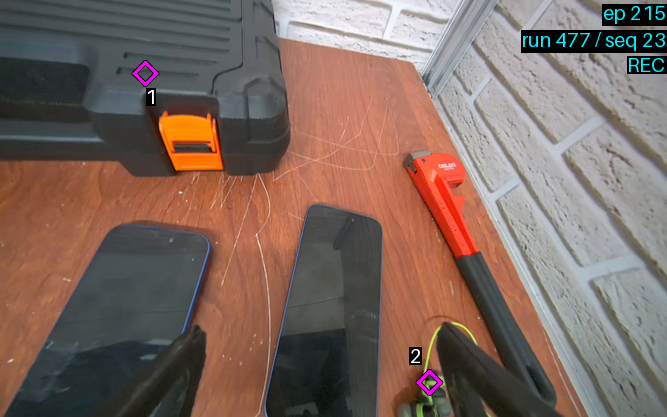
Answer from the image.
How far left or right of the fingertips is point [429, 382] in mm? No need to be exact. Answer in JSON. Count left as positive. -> {"left_mm": -73}
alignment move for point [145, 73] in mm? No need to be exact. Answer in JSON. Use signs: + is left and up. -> {"left_mm": 114, "up_mm": 91}
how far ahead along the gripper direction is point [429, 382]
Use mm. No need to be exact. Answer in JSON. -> {"estimate_mm": 31}
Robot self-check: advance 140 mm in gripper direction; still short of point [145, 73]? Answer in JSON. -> {"estimate": false}
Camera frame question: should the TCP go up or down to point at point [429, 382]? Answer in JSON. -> {"estimate": "down"}
